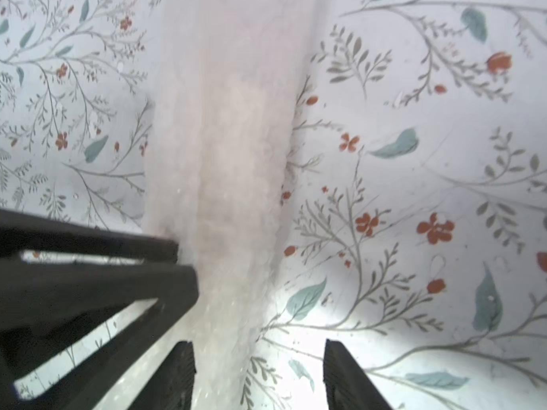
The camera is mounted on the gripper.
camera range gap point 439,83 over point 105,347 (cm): 8
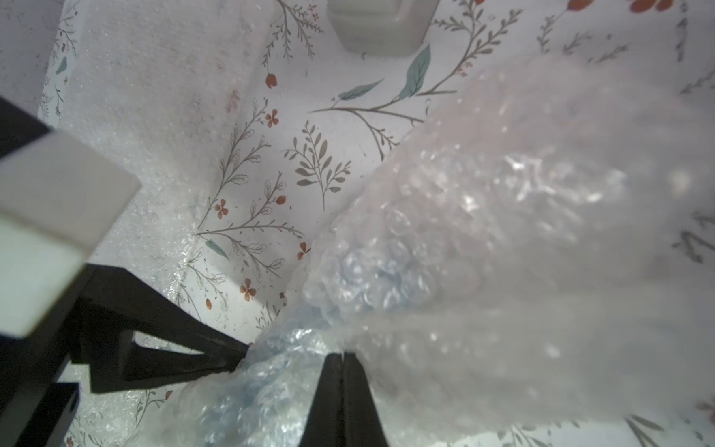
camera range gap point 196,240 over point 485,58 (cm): 8
